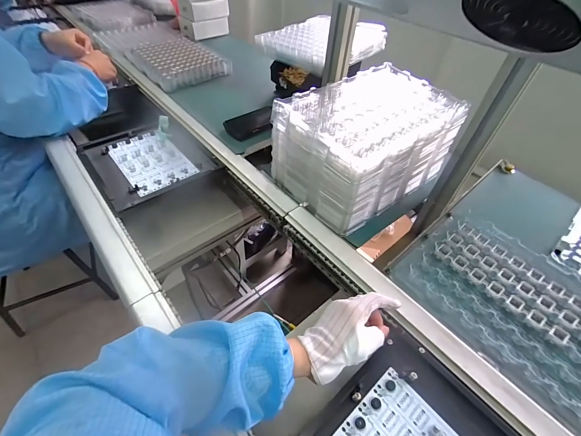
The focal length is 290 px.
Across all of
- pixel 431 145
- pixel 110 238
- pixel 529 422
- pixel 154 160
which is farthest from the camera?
pixel 154 160

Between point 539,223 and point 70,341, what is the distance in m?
1.47

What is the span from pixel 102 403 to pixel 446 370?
38.6 cm

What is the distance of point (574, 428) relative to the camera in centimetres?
33.5

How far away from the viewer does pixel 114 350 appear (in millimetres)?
307

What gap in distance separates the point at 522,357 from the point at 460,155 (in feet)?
1.07

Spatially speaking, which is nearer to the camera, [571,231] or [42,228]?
[571,231]

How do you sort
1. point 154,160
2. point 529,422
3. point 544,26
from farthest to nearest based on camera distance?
point 154,160 > point 529,422 > point 544,26

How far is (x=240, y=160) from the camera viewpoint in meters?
0.65

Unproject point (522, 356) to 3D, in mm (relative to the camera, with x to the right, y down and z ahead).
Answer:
(310, 185, 380)

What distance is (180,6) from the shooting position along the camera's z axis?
1.12m

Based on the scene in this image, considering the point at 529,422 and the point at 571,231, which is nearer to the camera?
the point at 529,422

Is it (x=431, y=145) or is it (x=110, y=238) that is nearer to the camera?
(x=110, y=238)

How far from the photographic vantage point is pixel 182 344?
0.32 m

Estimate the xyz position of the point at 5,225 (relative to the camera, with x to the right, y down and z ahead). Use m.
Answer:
(-0.753, 0.020, 0.753)

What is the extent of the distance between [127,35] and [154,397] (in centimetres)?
134.4

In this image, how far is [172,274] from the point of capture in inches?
29.30

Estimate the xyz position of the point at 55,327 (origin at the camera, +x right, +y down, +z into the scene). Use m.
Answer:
(-0.862, 0.402, 1.047)

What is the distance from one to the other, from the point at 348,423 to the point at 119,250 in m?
0.42

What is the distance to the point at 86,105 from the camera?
2.297 feet

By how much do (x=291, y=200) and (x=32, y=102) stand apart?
59.4 cm

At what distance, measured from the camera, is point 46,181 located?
772mm

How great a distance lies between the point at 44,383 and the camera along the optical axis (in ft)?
0.78
